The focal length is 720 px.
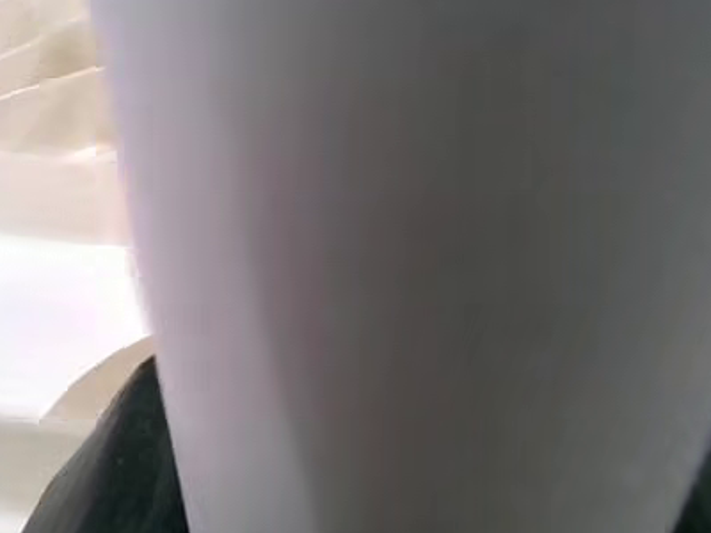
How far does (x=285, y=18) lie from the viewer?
0.156 feet

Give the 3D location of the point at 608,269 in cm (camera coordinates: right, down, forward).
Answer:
(1.9, 0.0, 5.5)

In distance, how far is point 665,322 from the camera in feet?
0.191

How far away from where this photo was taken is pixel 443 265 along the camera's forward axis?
5.3cm

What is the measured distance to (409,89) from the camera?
48 millimetres

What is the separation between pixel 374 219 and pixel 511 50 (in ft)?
0.048

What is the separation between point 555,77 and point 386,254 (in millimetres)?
17

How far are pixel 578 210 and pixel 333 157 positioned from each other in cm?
1.8

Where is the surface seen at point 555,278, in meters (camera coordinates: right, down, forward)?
(0.015, 0.001, 0.054)

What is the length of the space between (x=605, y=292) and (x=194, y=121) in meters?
0.034

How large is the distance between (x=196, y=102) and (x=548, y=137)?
25 mm

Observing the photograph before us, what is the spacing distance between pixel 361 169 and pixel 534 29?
0.048 feet

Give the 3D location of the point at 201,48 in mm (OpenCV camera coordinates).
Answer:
(-11, -15, 50)

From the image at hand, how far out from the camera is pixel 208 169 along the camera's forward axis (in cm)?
5.4

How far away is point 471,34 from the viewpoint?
47 millimetres

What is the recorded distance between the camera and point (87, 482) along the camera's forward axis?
60 millimetres

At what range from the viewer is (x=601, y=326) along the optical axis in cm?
5.7

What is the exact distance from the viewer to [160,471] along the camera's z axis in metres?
0.061
